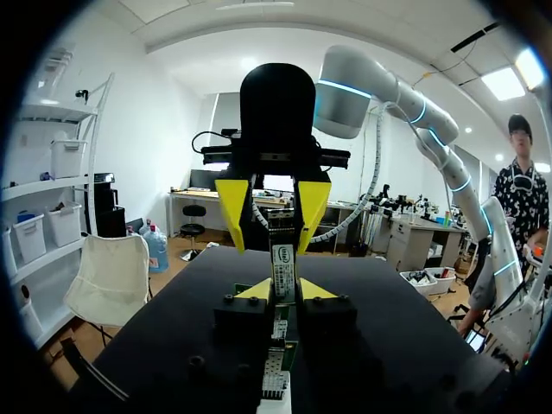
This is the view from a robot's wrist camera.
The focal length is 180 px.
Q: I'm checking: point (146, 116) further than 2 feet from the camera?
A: Yes.
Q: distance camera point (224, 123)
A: 9.5 feet.
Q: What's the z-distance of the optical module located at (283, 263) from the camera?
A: 0.3 feet.
